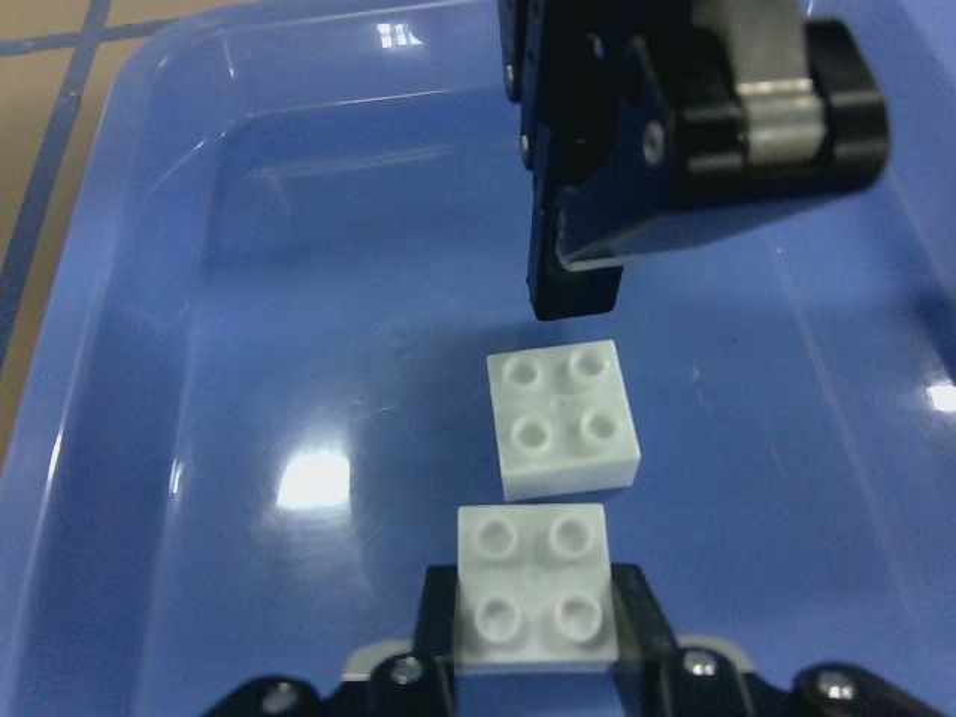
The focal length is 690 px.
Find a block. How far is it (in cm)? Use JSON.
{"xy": [565, 436], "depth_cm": 15.9}
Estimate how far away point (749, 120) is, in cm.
7.9
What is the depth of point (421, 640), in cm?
12.5
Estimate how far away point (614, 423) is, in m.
0.158
